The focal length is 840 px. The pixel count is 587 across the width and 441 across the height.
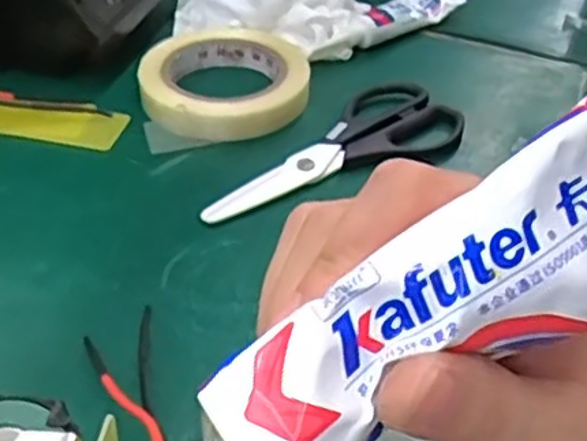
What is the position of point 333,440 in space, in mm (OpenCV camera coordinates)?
(8, 41, 159)

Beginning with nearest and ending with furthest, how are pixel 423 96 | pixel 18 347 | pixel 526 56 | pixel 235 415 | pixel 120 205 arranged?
pixel 235 415 < pixel 18 347 < pixel 120 205 < pixel 423 96 < pixel 526 56

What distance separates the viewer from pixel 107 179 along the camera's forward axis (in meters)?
0.508

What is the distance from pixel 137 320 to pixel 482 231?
284 millimetres

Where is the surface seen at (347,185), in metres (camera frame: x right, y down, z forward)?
(0.033, -0.022, 0.520)

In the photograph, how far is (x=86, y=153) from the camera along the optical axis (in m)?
0.524

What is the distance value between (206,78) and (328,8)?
0.358 ft

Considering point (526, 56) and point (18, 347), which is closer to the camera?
point (18, 347)

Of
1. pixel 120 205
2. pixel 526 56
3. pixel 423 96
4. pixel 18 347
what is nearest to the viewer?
pixel 18 347

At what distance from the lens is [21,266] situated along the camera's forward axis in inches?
17.81

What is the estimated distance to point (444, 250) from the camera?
160 millimetres

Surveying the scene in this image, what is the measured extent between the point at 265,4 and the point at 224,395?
0.496 metres

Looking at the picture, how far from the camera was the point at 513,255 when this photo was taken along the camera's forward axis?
0.160 meters

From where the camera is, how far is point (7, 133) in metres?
0.533

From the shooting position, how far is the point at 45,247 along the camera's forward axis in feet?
1.514

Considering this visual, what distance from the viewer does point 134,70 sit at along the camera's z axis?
1.867 ft

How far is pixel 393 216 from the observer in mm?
173

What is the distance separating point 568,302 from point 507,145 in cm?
39.9

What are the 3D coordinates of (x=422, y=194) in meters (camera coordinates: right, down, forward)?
(0.027, -0.005, 0.173)

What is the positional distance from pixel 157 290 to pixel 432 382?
0.300 m

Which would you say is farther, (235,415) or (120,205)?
(120,205)

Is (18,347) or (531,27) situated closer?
(18,347)

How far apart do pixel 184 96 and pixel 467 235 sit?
39.6 cm
